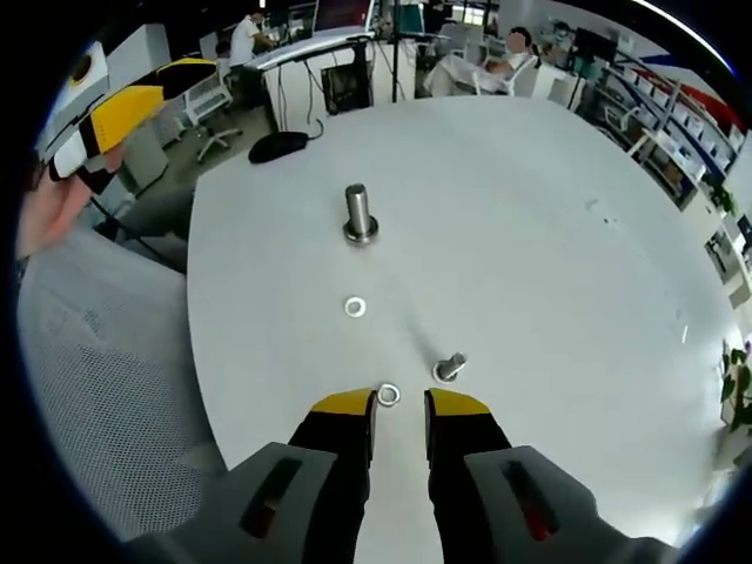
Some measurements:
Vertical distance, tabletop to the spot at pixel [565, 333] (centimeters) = 0.0
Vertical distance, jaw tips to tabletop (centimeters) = 7.0
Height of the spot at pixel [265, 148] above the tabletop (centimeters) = 2.4
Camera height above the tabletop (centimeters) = 20.8
